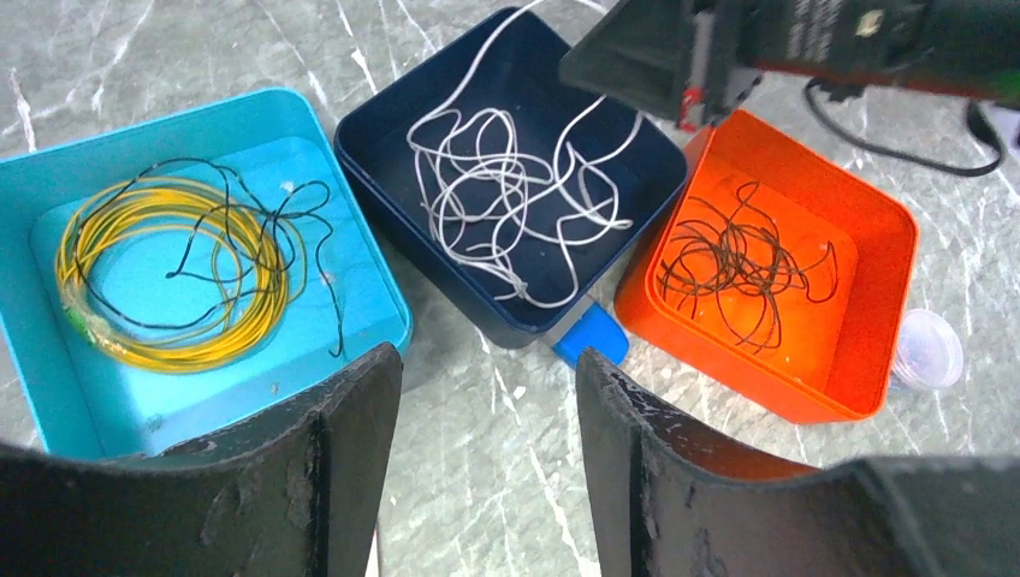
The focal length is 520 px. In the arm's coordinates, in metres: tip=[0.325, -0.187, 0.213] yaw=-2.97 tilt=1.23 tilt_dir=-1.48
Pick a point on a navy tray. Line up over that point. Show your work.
Navy tray: pixel (515, 84)
Where the gripper would land: (432, 418)
Gap right in the image ≈ 0.051 m
Gap up in the image ≈ 0.267 m
Image right, in the arm's axes = (cos(yaw), sin(yaw)) = (cos(-2.97), sin(-2.97)) = (-0.985, -0.171)
Image up, in the arm's axes = (-sin(yaw), cos(yaw)) = (0.171, -0.985)
Move = gap right · image right + gap up · image up = 0.051 · (-0.985, -0.171) + 0.267 · (0.171, -0.985) = (-0.005, -0.272) m
Target = tip + move = (0.325, -0.187) + (-0.005, -0.272) = (0.320, -0.459) m
Length of the move = √((-0.005)² + (-0.272)²) = 0.272 m
Lined up before moving (within 0.02 m)? 0.272 ≥ 0.02, so no
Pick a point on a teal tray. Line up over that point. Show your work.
Teal tray: pixel (114, 409)
Where the gripper would land: (432, 418)
Gap right in the image ≈ -0.184 m
Gap up in the image ≈ 0.000 m
Image right, in the arm's axes = (cos(yaw), sin(yaw)) = (cos(-2.97), sin(-2.97)) = (-0.985, -0.171)
Image up, in the arm's axes = (-sin(yaw), cos(yaw)) = (0.171, -0.985)
Move = gap right · image right + gap up · image up = -0.184 · (-0.985, -0.171) + 0.000 · (0.171, -0.985) = (0.181, 0.031) m
Target = tip + move = (0.325, -0.187) + (0.181, 0.031) = (0.506, -0.156) m
Length of the move = √(0.181² + 0.031²) = 0.184 m
Lined up before moving (within 0.02 m)? 0.184 ≥ 0.02, so no
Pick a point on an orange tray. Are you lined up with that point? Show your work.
Orange tray: pixel (865, 261)
Where the gripper would land: (432, 418)
Gap right in the image ≈ 0.356 m
Gap up in the image ≈ 0.137 m
Image right, in the arm's axes = (cos(yaw), sin(yaw)) = (cos(-2.97), sin(-2.97)) = (-0.985, -0.171)
Image up, in the arm's axes = (-sin(yaw), cos(yaw)) = (0.171, -0.985)
Move = gap right · image right + gap up · image up = 0.356 · (-0.985, -0.171) + 0.137 · (0.171, -0.985) = (-0.327, -0.196) m
Target = tip + move = (0.325, -0.187) + (-0.327, -0.196) = (-0.002, -0.383) m
Length of the move = √((-0.327)² + (-0.196)²) = 0.381 m
Lined up (within 0.02 m)? 0.381 ≥ 0.02, so no
